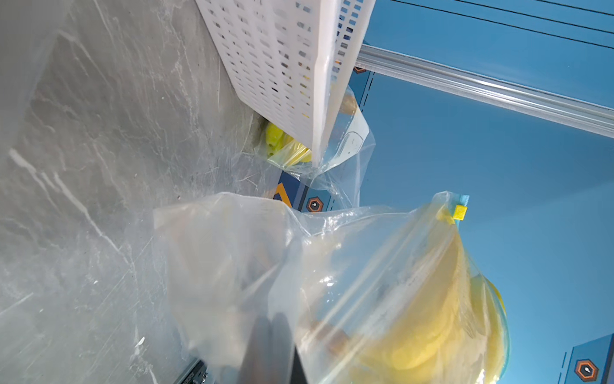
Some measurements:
- What's the camera depth reading for the surface at (587, 354) in millimetres? Return JSON.
- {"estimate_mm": 776}
- If you measured straight from the surface at (174, 332) to the surface at (595, 109) with a ruler, what would you get in millimetres? Return JSON.
- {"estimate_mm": 1022}
- For this image, determine the depth of the surface at (174, 332). Give it in millimetres. Return JSON.
- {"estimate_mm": 361}
- Find out if the surface at (471, 131) is farther than 2000mm from the camera
Return JSON.
- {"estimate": false}
- Tell me the distance from the viewpoint to the surface at (122, 375). Give it in millimetres. Return JSON.
- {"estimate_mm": 264}
